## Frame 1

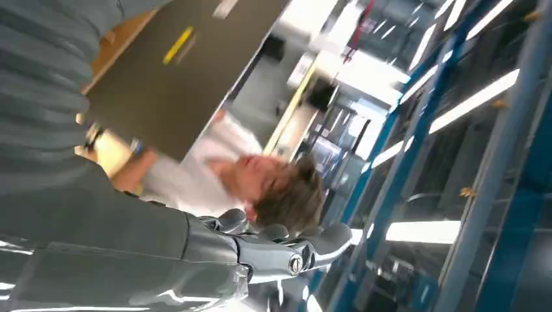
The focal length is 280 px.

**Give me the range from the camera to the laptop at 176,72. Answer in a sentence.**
The laptop at 176,72 sits 1.5 feet from the camera.

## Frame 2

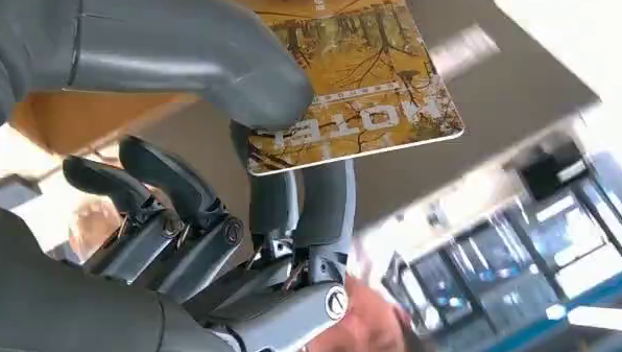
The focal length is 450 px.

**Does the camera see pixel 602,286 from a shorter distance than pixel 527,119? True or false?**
false

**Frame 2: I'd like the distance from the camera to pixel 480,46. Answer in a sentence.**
From the lens, pixel 480,46 is about 1.4 feet away.

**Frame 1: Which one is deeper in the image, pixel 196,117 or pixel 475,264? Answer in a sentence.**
For pixel 475,264 versus pixel 196,117, the deeper object is pixel 475,264.

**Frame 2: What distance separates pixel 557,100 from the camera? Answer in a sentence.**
The range from the camera to pixel 557,100 is 1.2 feet.

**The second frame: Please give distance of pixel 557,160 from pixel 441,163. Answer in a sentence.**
Measured in 3D, the distance from pixel 557,160 to pixel 441,163 is 9.5 feet.

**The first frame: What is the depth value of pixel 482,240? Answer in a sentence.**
Measured from the camera, pixel 482,240 is 7.2 feet away.

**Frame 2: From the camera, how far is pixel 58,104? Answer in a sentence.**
Measured from the camera, pixel 58,104 is 1.0 feet away.

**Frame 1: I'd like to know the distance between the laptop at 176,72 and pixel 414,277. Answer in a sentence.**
As the crow flies, the laptop at 176,72 to pixel 414,277 is 7.2 feet.

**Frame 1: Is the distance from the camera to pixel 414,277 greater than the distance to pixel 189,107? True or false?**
true

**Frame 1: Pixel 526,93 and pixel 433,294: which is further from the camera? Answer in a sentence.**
Of pixel 526,93 and pixel 433,294, the one sitting further away is pixel 526,93.

